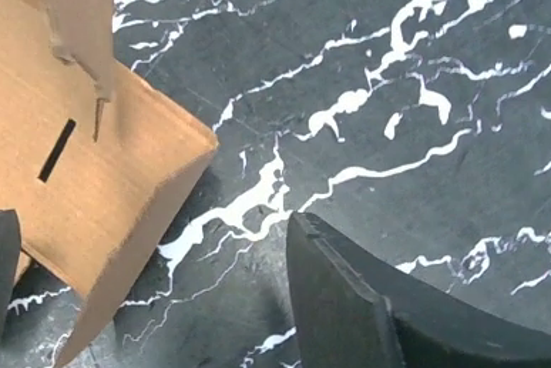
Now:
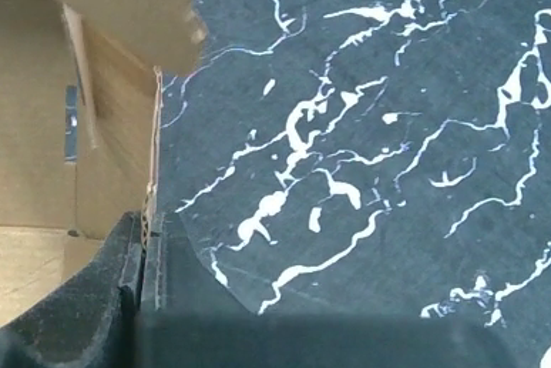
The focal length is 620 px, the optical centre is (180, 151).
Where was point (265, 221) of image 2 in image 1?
[339, 118]
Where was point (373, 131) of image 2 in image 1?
[491, 43]
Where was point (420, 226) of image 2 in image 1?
[510, 155]
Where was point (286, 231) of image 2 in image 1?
[358, 132]
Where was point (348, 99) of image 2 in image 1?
[473, 2]
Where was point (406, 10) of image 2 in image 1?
out of view
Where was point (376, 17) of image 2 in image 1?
out of view
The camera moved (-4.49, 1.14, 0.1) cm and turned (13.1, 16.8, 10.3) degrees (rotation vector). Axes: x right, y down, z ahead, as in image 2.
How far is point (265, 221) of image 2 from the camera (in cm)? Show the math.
Same point in image 1: (339, 118)
Lens distortion: small
Corrected for the turn = (339, 118) rotated by (-13.1, -16.8, -10.3) degrees = (159, 249)
Shift in x = 159 - 265 = -106 px
Pixels from centre = 159 - 180 = -21 px
Depth = (focal length * move right - pixels from centre * move ahead) / shift = (620 * (-4.49) - (-21) * 0.1) / (-106) = (-2783.8 - (-2.1)) / (-106) = -2781.7 / (-106) = 26.2 cm
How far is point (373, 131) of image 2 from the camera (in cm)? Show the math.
Same point in image 1: (491, 43)
Lens distortion: small
Corrected for the turn = (491, 43) rotated by (-13.1, -16.8, -10.3) degrees = (275, 157)
Shift in x = 275 - 373 = -98 px
Pixels from centre = 275 - 180 = 95 px
Depth = (focal length * move right - pixels from centre * move ahead) / shift = (620 * (-4.49) - 95 * 0.1) / (-98) = (-2783.8 - 9.5) / (-98) = -2793.3 / (-98) = 28.5 cm
